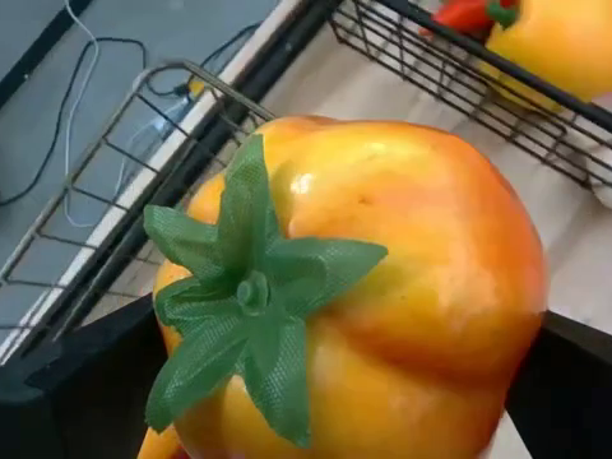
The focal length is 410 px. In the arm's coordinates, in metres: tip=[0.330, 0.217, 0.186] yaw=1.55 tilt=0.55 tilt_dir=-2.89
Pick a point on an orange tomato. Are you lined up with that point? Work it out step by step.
Orange tomato: pixel (366, 283)
Spot straight below the gripper: (327, 305)
Gap right in the image ≈ 0.010 m
Gap up in the image ≈ 0.003 m
Image right, in the arm's axes = (cos(yaw), sin(yaw)) = (cos(1.55), sin(1.55)) = (0.021, 1.000)
Image up, in the arm's axes = (-sin(yaw), cos(yaw)) = (-1.000, 0.021)
Move = gap right · image right + gap up · image up = 0.010 · (0.021, 1.000) + 0.003 · (-1.000, 0.021) = (-0.003, 0.010) m
Goal = tip + move = (0.330, 0.217) + (-0.003, 0.010) = (0.327, 0.227) m
Distance to move = √((-0.003)² + 0.010²) = 0.010 m
Lined up (within 0.02 m)? 0.010 < 0.02, so yes
